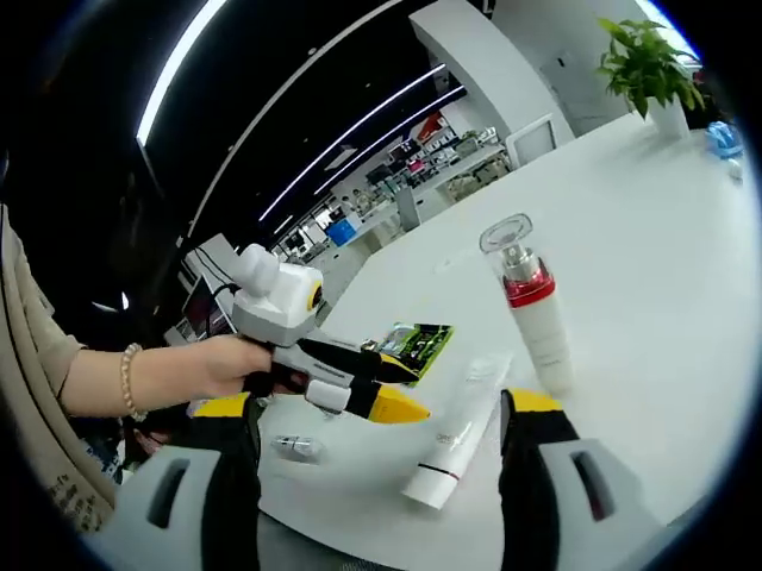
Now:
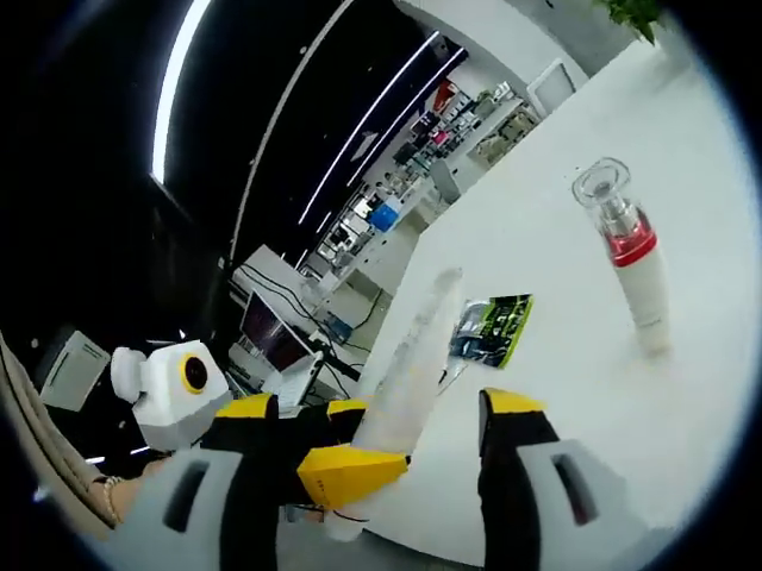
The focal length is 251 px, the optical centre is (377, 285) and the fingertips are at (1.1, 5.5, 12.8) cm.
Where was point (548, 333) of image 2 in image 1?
[459, 362]
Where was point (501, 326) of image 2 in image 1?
[419, 350]
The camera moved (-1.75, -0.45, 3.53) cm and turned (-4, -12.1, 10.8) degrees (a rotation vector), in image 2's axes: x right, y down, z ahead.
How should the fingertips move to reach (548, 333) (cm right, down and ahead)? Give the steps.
Same point in image 1: (459, 362)
Lens distortion: too large to triangulate
Depth ≈ 24.5 cm
Right of the camera ≈ 20.3 cm
Down from the camera ≈ 5.8 cm
Offset = (right, down, depth) - fingertips = (20.3, 5.8, 24.5) - (1.1, 5.5, 12.8) = (19.2, 0.3, 11.7) cm
Is that point where the fingertips would close? no
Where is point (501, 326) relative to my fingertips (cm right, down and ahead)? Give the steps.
Same point in image 1: (419, 350)
Lens distortion: too large to triangulate
Depth ≈ 32.7 cm
Right of the camera ≈ 17.9 cm
Down from the camera ≈ 5.9 cm
Offset = (right, down, depth) - fingertips = (17.9, 5.9, 32.7) - (1.1, 5.5, 12.8) = (16.8, 0.4, 19.9) cm
Is that point where the fingertips would close? no
